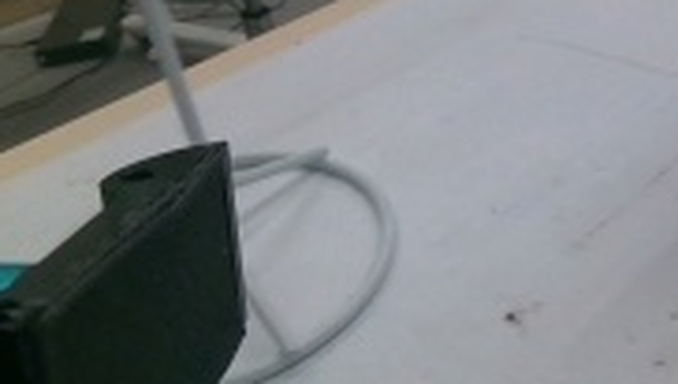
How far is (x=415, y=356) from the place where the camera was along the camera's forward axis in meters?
0.261

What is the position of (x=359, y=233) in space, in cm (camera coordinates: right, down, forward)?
(0.9, 1.6, 31.8)

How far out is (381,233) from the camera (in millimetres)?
314

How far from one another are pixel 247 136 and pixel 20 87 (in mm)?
1949

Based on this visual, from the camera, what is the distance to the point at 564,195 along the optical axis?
1.014ft

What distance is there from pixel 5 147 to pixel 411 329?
1825 millimetres

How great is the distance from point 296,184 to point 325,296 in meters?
0.075

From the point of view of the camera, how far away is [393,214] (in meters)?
0.320

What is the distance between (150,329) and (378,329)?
0.200 m

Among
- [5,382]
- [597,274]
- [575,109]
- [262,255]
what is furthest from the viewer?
[575,109]

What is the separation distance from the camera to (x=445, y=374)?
0.823ft

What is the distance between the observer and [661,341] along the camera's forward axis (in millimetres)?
239

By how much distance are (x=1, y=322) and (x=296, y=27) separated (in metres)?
0.499

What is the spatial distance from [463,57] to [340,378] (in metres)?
0.215

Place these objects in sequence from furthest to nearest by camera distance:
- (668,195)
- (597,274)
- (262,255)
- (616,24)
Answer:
(616,24) > (262,255) > (668,195) > (597,274)

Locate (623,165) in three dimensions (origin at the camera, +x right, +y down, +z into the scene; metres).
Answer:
(0.116, -0.010, 0.315)

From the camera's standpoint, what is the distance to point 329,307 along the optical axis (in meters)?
0.288

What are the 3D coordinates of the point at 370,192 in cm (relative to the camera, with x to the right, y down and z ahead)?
(1.4, 0.0, 33.5)

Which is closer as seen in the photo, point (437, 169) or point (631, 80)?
point (437, 169)

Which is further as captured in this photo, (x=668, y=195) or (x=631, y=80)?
(x=631, y=80)

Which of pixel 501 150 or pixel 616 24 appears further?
pixel 616 24

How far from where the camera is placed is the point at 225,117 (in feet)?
1.372

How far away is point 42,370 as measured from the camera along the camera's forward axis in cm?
6.5
